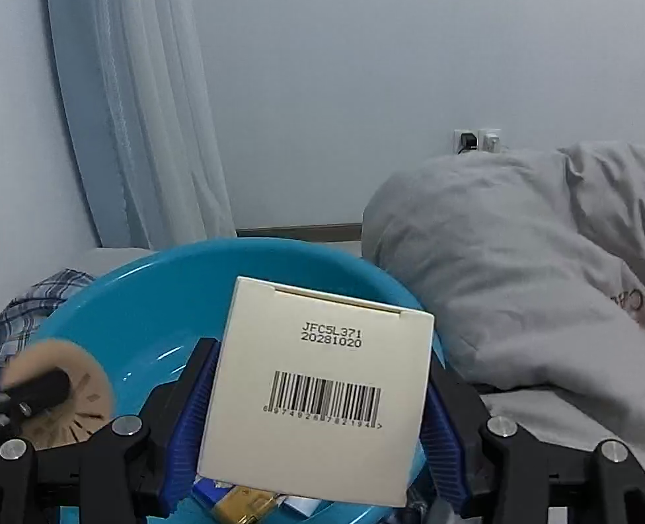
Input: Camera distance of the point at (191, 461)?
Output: The z-distance from the camera to the point at (191, 461) is 3.1 in.
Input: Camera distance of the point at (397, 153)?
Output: The z-distance from the camera to the point at (397, 153) is 51.8 in.
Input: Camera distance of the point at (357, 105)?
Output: The z-distance from the camera to the point at (357, 105) is 48.7 in.
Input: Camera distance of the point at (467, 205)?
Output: The z-distance from the camera to the point at (467, 205) is 13.5 in.
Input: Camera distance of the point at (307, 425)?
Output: The z-distance from the camera to the point at (307, 425) is 3.4 in.
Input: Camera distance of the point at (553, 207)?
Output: The z-distance from the camera to the point at (553, 207) is 14.0 in.
